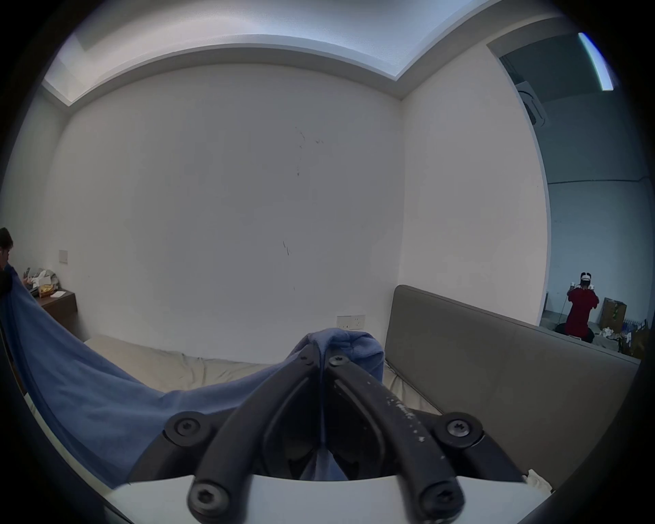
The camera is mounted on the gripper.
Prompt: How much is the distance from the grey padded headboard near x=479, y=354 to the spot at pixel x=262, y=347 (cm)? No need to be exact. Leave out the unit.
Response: 101

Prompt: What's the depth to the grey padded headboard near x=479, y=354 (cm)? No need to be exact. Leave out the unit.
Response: 50

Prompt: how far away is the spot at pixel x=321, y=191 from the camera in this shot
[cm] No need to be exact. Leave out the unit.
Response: 97

